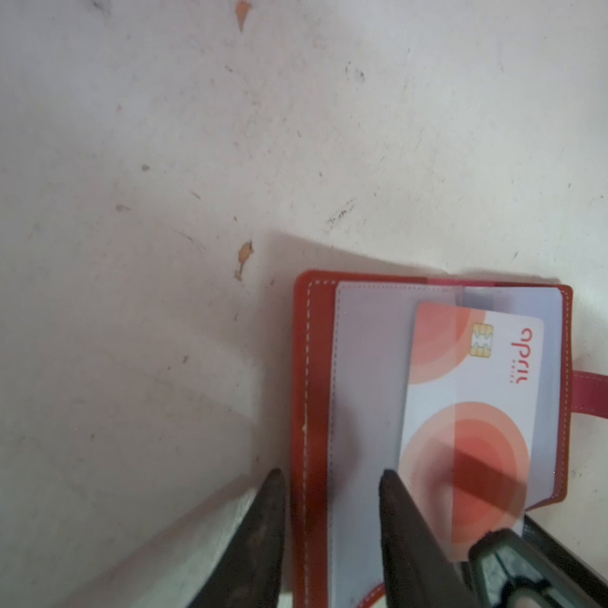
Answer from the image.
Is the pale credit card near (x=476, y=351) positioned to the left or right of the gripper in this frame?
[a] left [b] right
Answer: b
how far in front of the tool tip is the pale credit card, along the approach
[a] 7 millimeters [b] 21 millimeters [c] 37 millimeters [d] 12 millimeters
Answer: c
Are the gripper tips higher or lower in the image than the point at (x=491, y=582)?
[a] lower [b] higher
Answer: b
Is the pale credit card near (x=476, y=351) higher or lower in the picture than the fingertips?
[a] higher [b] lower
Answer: a
